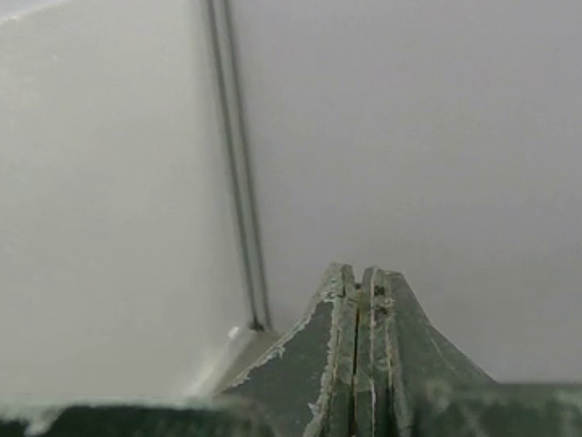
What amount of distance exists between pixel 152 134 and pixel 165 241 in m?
0.14

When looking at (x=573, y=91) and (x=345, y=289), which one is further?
(x=573, y=91)

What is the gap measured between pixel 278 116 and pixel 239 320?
13.80 inches

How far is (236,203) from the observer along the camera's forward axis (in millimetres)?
1074

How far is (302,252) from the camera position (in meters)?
1.08

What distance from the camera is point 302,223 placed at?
41.63 inches

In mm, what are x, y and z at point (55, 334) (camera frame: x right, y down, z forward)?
(-249, 124, 792)

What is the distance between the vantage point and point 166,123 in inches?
35.80

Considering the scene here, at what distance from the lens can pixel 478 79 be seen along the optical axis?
0.83 meters

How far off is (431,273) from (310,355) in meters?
0.93

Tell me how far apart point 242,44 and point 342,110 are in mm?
165

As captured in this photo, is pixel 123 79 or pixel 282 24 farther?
pixel 282 24

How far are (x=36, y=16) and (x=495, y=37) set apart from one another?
49.8 centimetres

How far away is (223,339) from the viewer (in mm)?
1114

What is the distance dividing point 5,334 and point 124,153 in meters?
0.24

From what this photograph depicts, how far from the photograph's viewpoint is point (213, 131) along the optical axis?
3.293 ft

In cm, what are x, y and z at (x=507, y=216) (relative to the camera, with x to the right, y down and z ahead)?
(28.9, -0.2, 90.1)

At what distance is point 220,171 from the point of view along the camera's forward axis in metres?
1.03

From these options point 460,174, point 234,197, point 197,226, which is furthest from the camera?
point 234,197

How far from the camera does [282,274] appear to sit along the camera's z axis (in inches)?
44.30

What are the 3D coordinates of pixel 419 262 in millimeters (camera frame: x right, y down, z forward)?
(189, 63, 997)

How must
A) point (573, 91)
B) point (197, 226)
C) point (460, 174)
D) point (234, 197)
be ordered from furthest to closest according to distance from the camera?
point (234, 197) > point (197, 226) > point (460, 174) > point (573, 91)

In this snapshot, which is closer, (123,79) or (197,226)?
(123,79)
